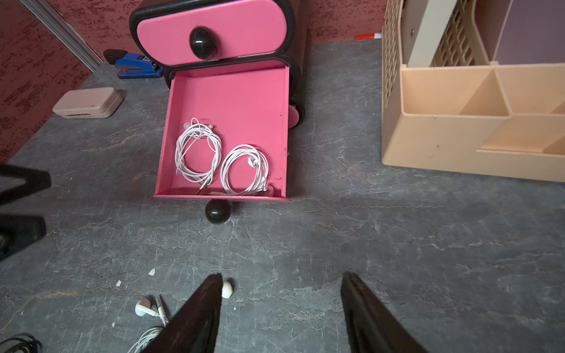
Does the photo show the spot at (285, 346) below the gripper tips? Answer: Yes.
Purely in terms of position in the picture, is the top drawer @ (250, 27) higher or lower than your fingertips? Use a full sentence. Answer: The top drawer @ (250, 27) is higher in the picture.
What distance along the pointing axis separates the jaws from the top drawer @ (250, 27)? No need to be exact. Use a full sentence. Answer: The fingertips would come level with the top drawer @ (250, 27) after a forward move of 19 centimetres.
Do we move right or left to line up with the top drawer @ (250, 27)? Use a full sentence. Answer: The lateral correction needed for the top drawer @ (250, 27) is to the left.
